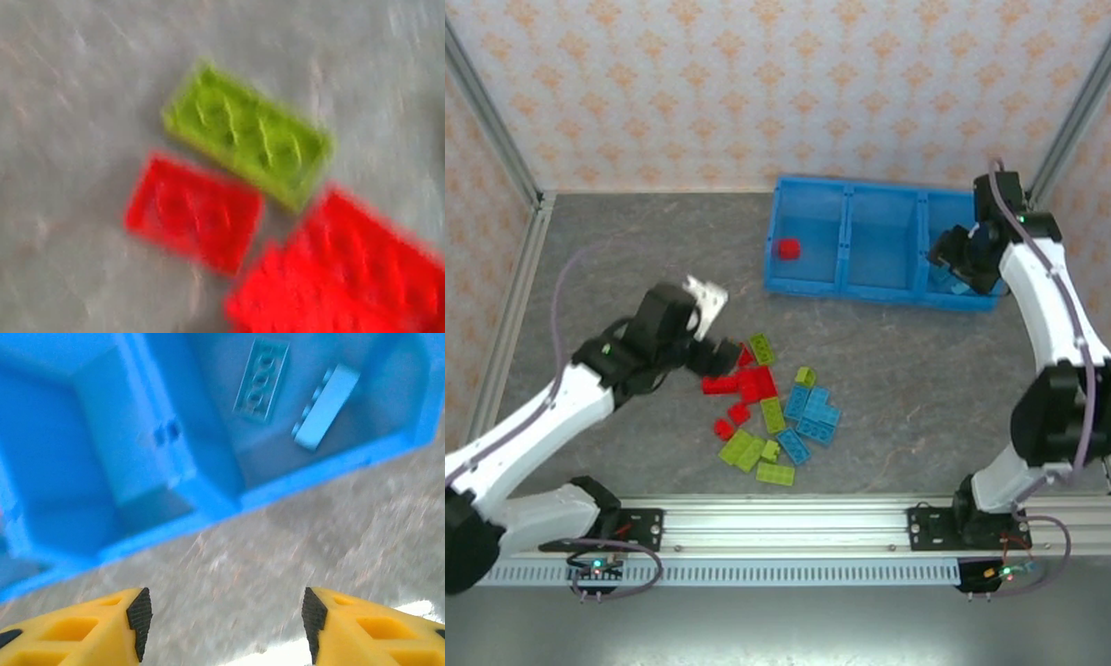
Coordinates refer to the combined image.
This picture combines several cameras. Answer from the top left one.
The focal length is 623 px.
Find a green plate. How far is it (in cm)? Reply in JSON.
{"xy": [245, 131], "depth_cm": 25.5}
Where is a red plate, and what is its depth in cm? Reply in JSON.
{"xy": [199, 213], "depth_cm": 24.3}
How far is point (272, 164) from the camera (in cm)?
24.7
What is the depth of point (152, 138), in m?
0.276
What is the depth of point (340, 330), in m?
0.222
